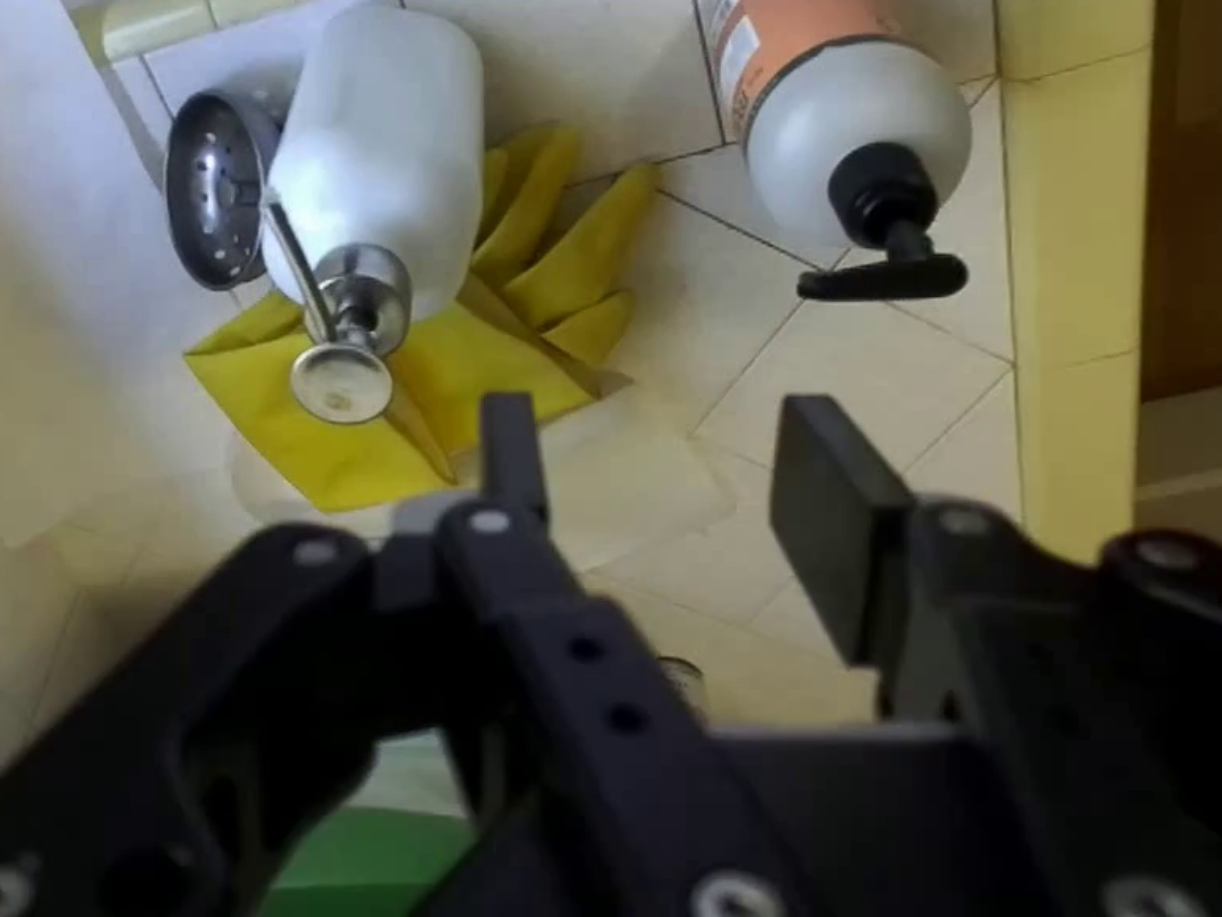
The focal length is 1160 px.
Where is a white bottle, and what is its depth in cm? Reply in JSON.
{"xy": [373, 176], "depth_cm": 35.4}
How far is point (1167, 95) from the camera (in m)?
1.418
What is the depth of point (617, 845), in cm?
7.4
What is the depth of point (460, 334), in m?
0.496
